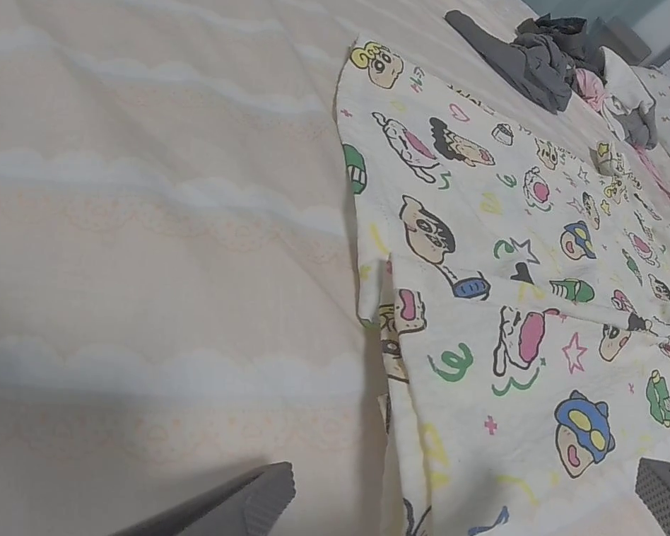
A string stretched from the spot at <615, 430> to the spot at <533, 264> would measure 0.121m.
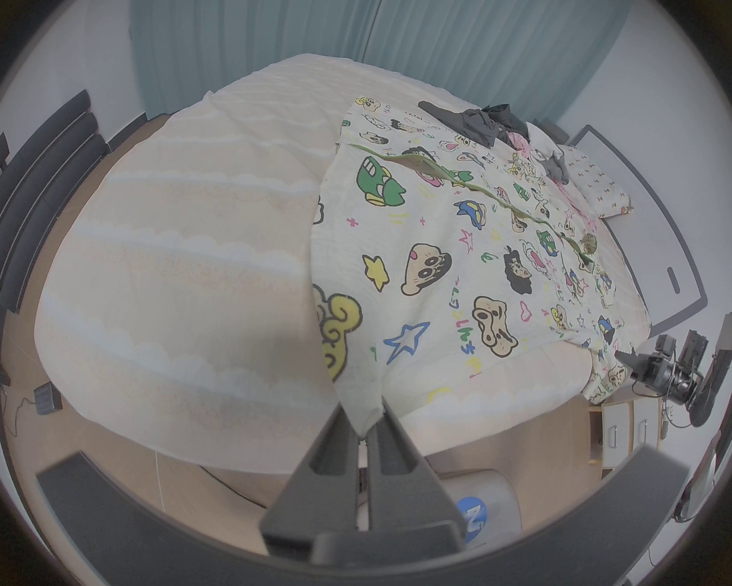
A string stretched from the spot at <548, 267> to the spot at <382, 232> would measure 0.244m.
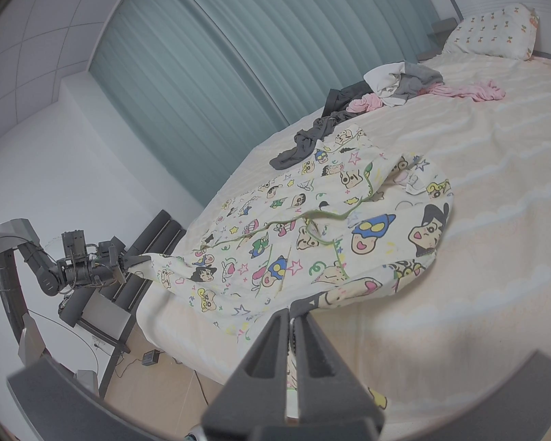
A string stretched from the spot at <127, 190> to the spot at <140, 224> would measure 0.428m.
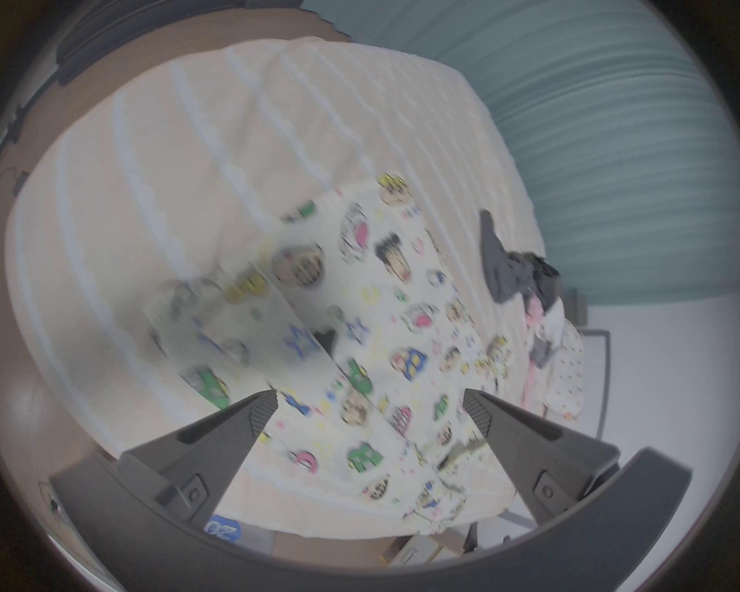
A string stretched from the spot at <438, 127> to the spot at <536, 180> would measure 1.140m.
